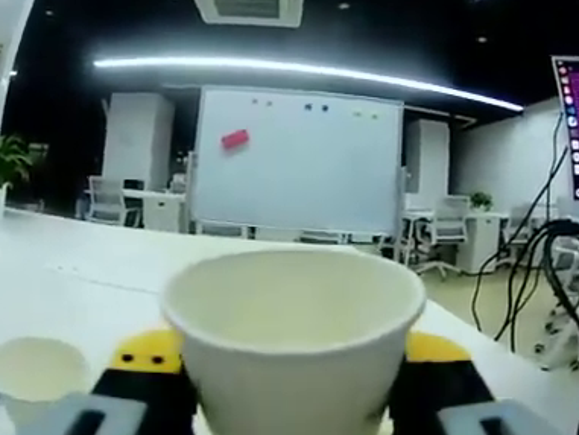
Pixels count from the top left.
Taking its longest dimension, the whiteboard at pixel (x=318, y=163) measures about 89.2 centimeters.
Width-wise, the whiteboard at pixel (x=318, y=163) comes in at 59.4 centimeters.
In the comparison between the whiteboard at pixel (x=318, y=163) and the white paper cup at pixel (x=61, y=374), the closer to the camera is the white paper cup.
